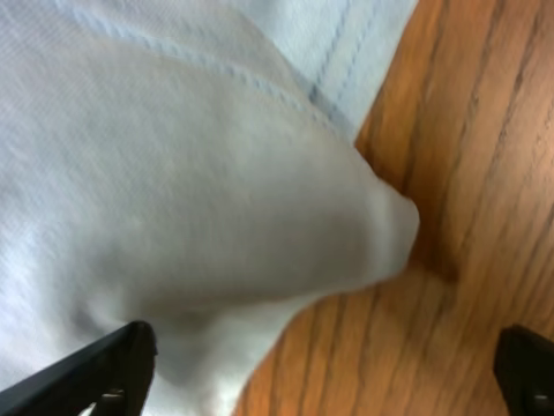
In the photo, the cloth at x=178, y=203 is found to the left of the gripper.
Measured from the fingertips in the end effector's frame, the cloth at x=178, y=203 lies 3.9 cm to the left, 3.0 cm up and 2.0 cm forward.
